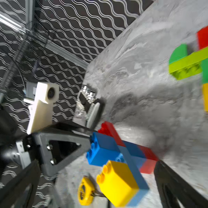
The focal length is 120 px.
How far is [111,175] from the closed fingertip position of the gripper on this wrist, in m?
0.045

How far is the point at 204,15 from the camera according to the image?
239 mm

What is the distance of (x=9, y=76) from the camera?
57.5 cm

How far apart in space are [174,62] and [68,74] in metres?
0.685

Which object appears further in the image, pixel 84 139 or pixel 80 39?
pixel 80 39

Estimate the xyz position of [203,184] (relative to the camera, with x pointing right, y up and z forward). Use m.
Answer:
(0.134, -0.102, 0.168)

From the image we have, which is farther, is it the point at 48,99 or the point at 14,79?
the point at 14,79

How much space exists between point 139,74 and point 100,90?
0.210 meters

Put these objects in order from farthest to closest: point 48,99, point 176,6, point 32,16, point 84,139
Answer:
point 32,16, point 176,6, point 48,99, point 84,139

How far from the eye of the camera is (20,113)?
60.6 centimetres

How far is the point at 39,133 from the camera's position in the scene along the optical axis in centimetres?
17.0

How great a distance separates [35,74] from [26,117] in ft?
0.787

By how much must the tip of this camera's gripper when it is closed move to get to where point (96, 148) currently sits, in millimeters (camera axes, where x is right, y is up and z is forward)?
(-7, -8, 67)

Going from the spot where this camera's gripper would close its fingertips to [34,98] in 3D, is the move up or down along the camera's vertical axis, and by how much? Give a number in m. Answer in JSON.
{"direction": "up", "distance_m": 0.057}

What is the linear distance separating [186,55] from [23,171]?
26.8 centimetres

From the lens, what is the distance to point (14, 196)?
0.216 feet

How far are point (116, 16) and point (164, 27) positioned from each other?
28.1cm

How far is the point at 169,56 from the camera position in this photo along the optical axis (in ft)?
0.906

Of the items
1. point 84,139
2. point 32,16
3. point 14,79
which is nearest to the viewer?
point 84,139

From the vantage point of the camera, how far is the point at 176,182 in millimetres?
75

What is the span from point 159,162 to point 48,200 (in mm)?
747

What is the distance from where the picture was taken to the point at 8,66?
589 mm

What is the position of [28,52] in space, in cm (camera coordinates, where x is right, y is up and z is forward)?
(-44.0, 28.2, 65.5)

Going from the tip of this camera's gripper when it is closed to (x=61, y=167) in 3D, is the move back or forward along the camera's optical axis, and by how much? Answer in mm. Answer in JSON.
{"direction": "forward", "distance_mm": 78}

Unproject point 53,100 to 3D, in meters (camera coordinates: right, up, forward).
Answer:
(-0.093, 0.007, 0.208)

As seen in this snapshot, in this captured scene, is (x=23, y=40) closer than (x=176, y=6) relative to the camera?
No

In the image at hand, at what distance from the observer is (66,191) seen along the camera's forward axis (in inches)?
18.89
